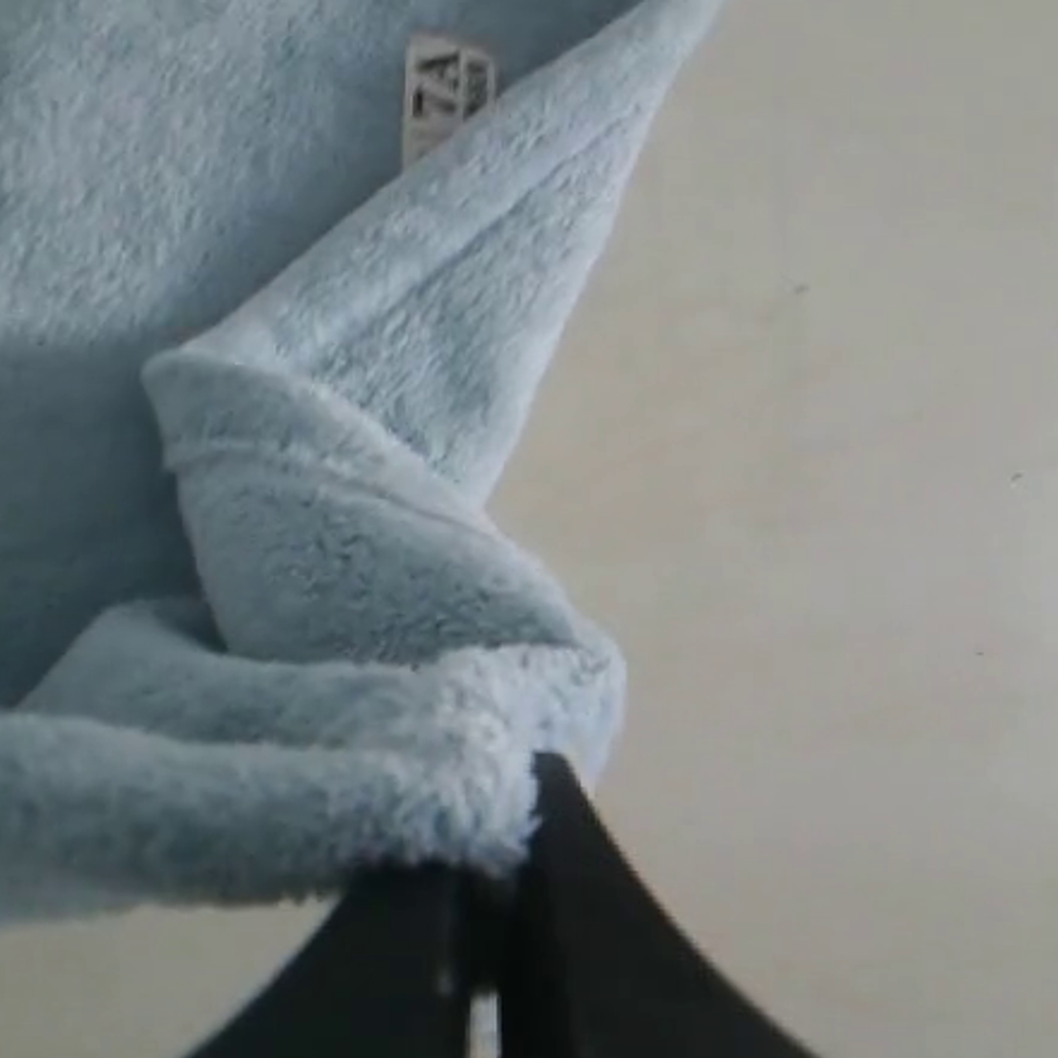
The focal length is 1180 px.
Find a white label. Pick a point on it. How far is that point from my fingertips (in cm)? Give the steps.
Where the fingertips would meet: at (492, 839), depth ≈ 12.0 cm
White label: at (447, 92), depth ≈ 26.6 cm
Ahead = object depth − fingertip depth = 26.6 − 12.0 = 14.6 cm
Right of the fingertips ≈ -1.1 cm
Down from the fingertips ≈ -12.9 cm
Distance = √(ahead² + right² + down²) = √(14.6² + (-1.1)² + (-12.9)²) = 19.5 cm
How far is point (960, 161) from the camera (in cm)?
31.4
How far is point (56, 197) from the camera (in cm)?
23.9
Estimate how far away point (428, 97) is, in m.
0.264
